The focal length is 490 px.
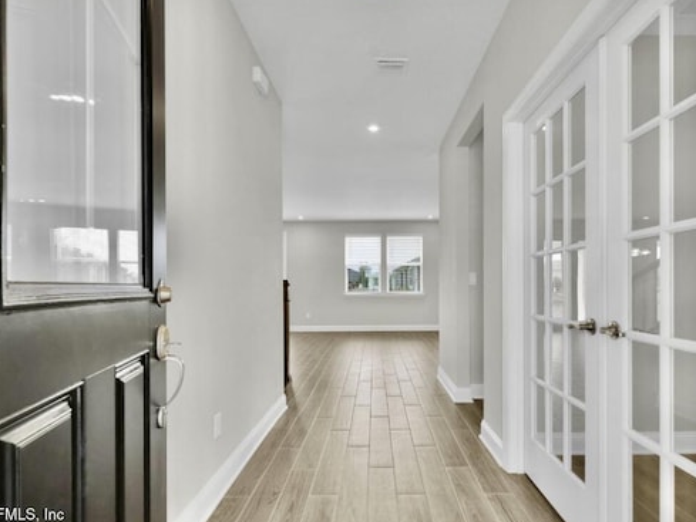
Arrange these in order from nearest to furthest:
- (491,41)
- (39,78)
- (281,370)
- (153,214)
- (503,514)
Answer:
(39,78) < (153,214) < (503,514) < (491,41) < (281,370)

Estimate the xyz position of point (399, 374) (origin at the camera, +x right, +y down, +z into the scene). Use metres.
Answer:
(0.60, 1.32, 5.60)

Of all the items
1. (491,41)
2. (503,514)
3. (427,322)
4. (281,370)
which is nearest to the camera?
(503,514)

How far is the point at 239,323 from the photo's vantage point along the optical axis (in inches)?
110

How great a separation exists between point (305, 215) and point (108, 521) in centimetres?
928

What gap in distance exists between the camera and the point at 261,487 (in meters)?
2.47

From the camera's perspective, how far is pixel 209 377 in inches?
89.0

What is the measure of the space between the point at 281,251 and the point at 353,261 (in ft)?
22.4

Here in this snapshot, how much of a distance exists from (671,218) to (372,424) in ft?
8.81

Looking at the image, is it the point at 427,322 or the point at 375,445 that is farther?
the point at 427,322

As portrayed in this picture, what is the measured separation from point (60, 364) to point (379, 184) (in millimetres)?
6424

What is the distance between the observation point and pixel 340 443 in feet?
10.3

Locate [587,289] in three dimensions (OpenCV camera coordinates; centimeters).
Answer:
(92, 11, 182)

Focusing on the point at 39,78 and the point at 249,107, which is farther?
the point at 249,107

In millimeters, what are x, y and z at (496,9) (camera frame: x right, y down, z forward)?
(796, -1350, 2561)

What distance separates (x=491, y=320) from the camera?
2967 millimetres

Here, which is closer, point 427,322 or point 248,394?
point 248,394

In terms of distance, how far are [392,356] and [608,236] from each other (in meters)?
5.62

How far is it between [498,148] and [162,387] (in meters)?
2.28

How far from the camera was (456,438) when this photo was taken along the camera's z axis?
320cm

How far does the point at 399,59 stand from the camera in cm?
314

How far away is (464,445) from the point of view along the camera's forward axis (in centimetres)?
305

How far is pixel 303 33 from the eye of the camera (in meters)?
2.87
